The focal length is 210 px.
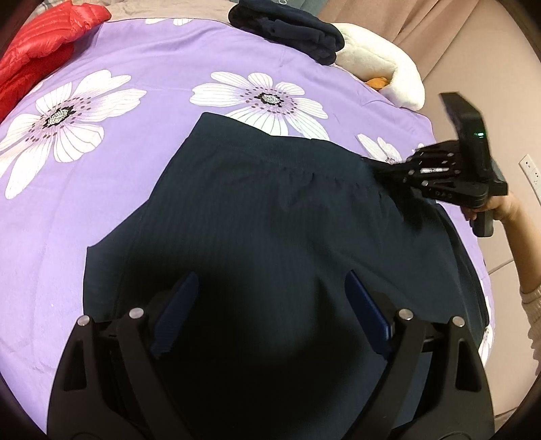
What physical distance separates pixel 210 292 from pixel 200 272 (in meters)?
0.014

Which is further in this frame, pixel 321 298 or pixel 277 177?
pixel 277 177

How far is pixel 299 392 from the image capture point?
8.9cm

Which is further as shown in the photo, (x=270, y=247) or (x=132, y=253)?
(x=270, y=247)

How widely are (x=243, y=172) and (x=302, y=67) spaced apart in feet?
1.428

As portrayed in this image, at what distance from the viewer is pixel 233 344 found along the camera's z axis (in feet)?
0.330

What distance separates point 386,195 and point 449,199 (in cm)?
8.2

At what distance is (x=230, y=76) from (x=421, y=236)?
15.97 inches

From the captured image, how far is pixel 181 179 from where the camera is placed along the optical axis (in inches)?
5.71

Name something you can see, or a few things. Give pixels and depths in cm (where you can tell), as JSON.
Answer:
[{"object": "large dark navy garment", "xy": [270, 210], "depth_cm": 16.1}, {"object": "folded dark garment", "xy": [290, 26]}, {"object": "purple flowered bed cover", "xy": [135, 152], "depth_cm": 16.3}, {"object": "red puffer jacket", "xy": [44, 44]}, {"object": "wall socket", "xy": [531, 169]}]

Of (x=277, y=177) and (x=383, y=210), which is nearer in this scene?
(x=277, y=177)

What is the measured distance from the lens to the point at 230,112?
251mm

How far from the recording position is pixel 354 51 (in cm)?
48.6

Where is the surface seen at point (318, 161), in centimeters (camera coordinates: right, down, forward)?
(5.1, -5.7, 21.3)

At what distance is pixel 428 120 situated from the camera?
62.5 centimetres

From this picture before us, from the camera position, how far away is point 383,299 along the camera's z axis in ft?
0.258

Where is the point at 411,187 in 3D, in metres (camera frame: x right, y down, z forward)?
(0.175, -0.036, 0.214)

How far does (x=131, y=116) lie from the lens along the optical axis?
18.4 cm
